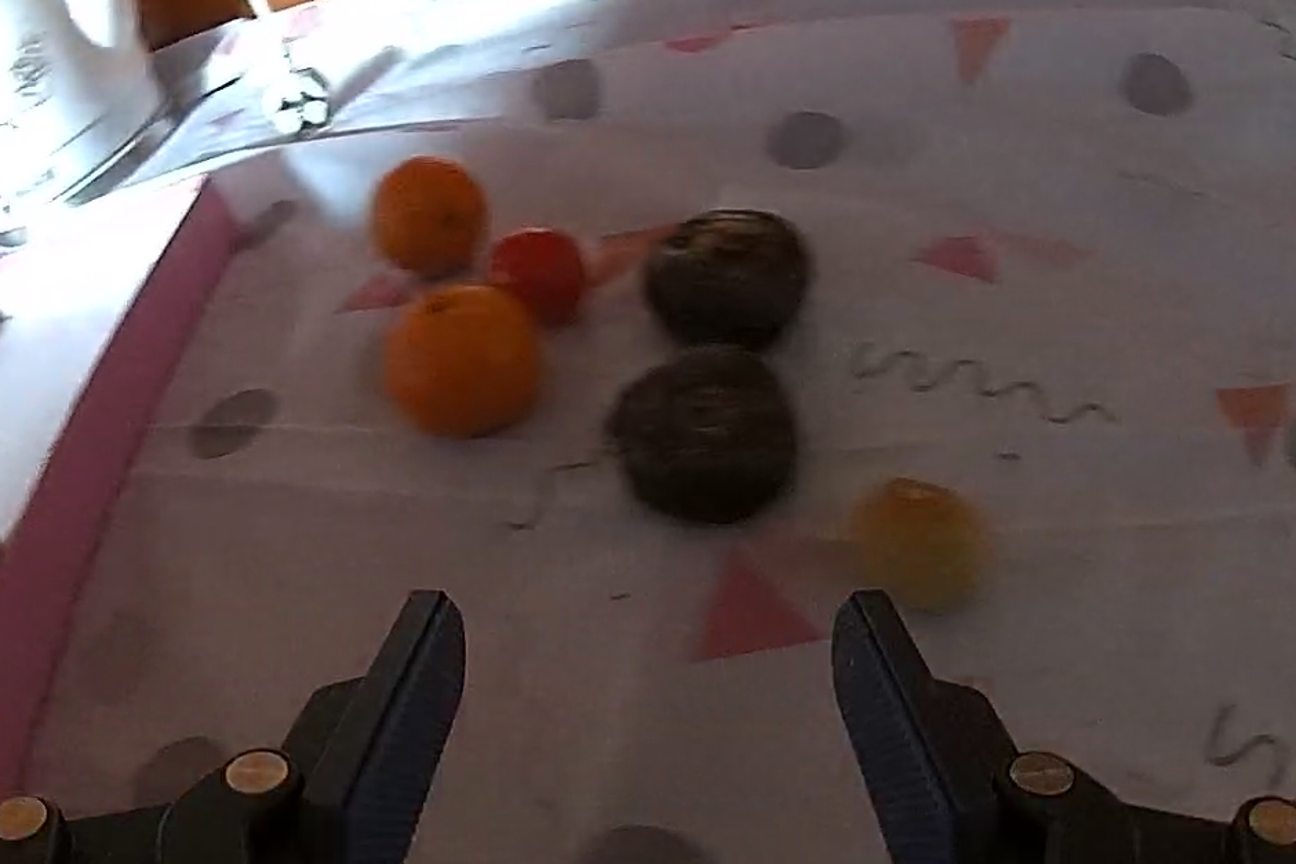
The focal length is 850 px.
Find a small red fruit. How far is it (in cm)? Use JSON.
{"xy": [538, 261], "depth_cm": 23.8}
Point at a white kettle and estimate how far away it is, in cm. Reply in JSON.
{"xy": [32, 80], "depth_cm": 37.0}
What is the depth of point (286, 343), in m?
0.26
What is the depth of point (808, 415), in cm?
20.5
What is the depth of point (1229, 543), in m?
0.15
